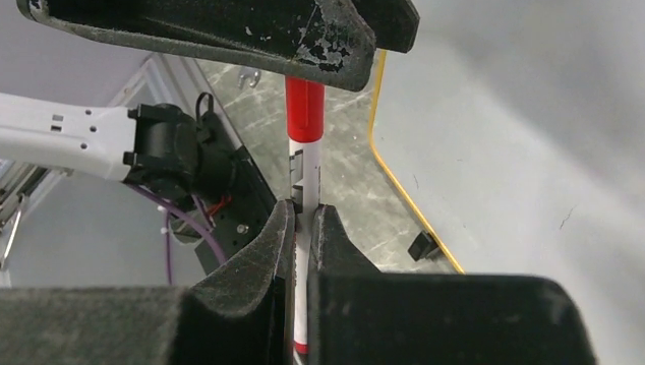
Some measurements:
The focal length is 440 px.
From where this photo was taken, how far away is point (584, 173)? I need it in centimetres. It's 22.2 cm away.
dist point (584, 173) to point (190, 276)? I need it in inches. It comes to 18.3 in.
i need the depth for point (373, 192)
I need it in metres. I'd say 0.459 m.
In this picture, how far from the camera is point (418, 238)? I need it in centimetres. Looks like 38.7 cm.
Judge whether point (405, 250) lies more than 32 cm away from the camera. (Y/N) Y
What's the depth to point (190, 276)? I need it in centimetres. 55.7 cm from the camera.
